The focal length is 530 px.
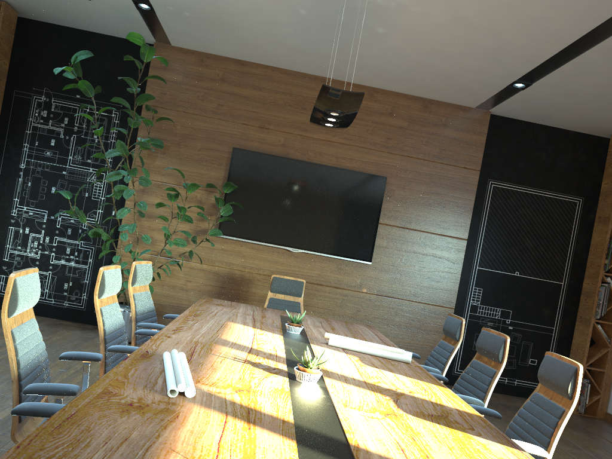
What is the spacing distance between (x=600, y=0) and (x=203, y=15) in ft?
12.3

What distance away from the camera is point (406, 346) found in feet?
23.1

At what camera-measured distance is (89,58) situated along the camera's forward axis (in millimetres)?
6783

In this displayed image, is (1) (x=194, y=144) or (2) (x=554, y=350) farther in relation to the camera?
(2) (x=554, y=350)

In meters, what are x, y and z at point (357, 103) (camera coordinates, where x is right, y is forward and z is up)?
(0.37, 3.83, 1.09)

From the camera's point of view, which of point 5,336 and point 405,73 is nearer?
point 5,336

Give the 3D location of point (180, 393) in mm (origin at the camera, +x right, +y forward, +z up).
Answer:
(-506, 2140, -564)

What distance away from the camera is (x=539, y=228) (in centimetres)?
722

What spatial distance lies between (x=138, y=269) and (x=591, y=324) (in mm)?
5661

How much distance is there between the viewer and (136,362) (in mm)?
2481

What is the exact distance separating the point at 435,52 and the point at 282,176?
2.38 m

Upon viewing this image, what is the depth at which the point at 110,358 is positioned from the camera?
3390 mm

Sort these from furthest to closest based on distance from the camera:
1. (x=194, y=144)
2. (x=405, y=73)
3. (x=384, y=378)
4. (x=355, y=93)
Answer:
1. (x=194, y=144)
2. (x=405, y=73)
3. (x=355, y=93)
4. (x=384, y=378)

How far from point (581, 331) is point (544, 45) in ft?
12.7

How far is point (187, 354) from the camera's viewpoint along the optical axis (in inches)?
111

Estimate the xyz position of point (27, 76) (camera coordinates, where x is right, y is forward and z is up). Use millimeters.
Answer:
(-3539, 6736, 2262)

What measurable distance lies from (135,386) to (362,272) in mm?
5067

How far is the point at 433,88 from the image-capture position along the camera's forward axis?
658 cm

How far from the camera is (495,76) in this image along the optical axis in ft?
19.1

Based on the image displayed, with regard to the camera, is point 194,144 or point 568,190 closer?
point 194,144

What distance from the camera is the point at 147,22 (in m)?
6.13

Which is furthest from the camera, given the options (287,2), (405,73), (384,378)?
(405,73)

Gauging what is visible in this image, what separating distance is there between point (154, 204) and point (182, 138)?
908 mm
